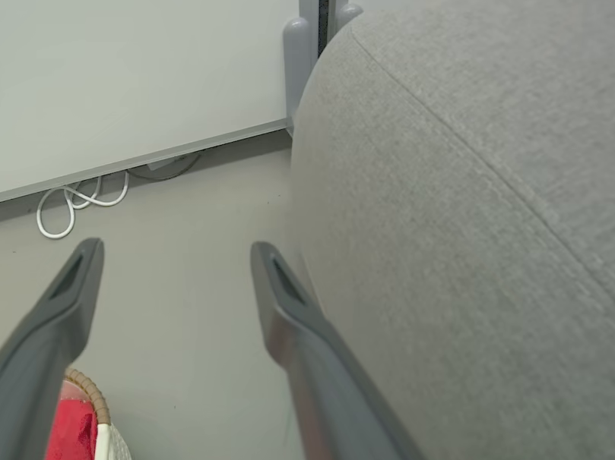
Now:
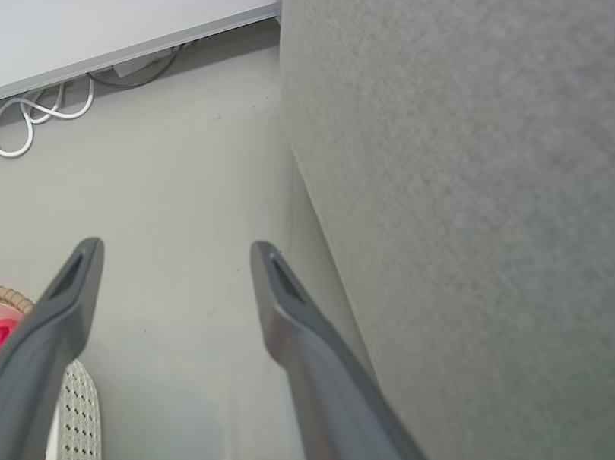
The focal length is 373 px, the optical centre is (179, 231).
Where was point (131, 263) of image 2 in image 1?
[161, 342]
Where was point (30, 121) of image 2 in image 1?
[72, 206]
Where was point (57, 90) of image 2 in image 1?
[96, 180]
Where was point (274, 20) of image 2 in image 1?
[284, 131]
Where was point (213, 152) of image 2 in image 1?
[234, 243]
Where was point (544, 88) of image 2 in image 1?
[446, 284]
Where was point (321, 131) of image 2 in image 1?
[324, 254]
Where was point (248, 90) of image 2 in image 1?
[263, 187]
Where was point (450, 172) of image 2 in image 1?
[404, 317]
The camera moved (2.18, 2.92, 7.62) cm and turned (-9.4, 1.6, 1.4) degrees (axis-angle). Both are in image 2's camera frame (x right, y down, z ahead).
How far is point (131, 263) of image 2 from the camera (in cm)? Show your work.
Same point in image 1: (161, 342)
Lens distortion: small
Corrected for the turn = (161, 342) rotated by (9.4, -1.6, -1.4) degrees = (153, 279)
Parallax in x = 153 - 131 = 22 px
Pixels from centre = 153 - 179 = -26 px
Depth = (focal length * move right - pixels from centre * move ahead) / parallax = (373 * 2.18 - (-26) * 7.62) / 22 = (813.14 - (-198.12)) / 22 = 1011.26 / 22 = 46.0 cm
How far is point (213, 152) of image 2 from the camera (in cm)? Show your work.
Same point in image 1: (234, 243)
Lens distortion: small
Corrected for the turn = (234, 243) rotated by (9.4, -1.6, -1.4) degrees = (223, 180)
Parallax in y = 180 - 152 = 28 px
Pixels from centre = 180 - 231 = -51 px
Depth = (focal length * move down - pixels from centre * move ahead) / parallax = (373 * 2.92 - (-51) * 7.62) / 28 = (1089.16 - (-388.62)) / 28 = 1477.78 / 28 = 52.8 cm
